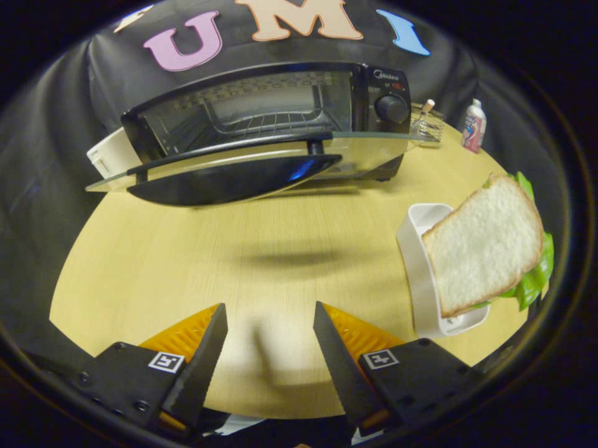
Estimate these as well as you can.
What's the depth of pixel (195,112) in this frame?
The depth is 27.0 cm.
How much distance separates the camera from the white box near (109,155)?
I'd say 31.5 cm.
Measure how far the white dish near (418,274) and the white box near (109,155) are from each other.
Best guess: 65.0 cm.
